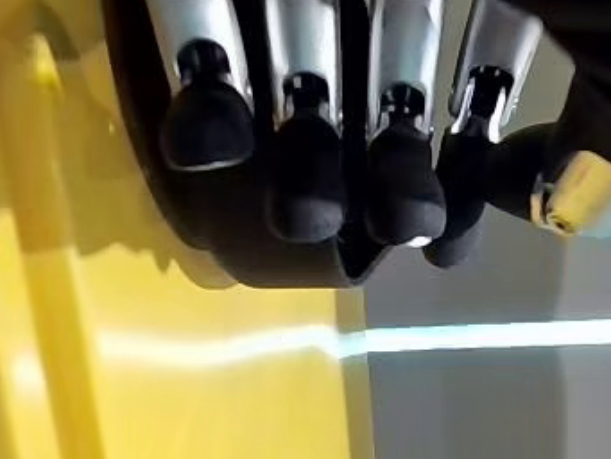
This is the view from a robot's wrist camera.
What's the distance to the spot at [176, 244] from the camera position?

5.6 inches

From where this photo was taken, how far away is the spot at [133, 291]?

4.6 inches

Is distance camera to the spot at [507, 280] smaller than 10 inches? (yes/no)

no

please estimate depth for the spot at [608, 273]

25.3 inches

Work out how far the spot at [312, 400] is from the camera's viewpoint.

12.2 inches

